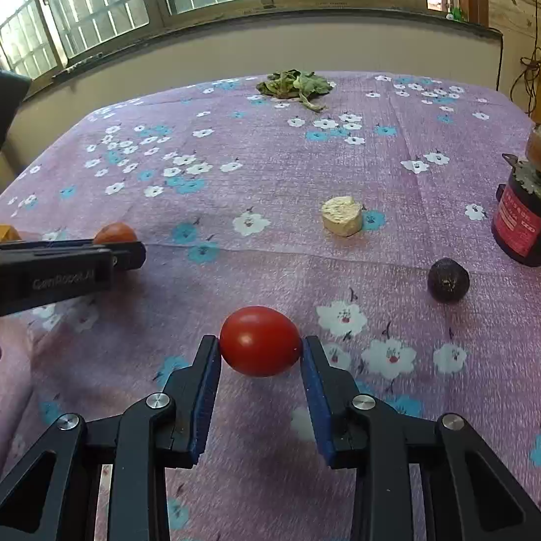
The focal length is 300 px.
<question>With respect to the tomato @ <260, 342>, what is the relative position of the dark fruit @ <447, 277> along the camera's left/right, up/down and forward/back axes? Roughly is fine.</question>
<answer>4 in right, 1 in up and 1 in forward.</answer>
<question>Robot gripper fingers open to 3 in: is the tomato @ <260, 342> narrow enough to fit between them?</question>
<answer>Yes.</answer>
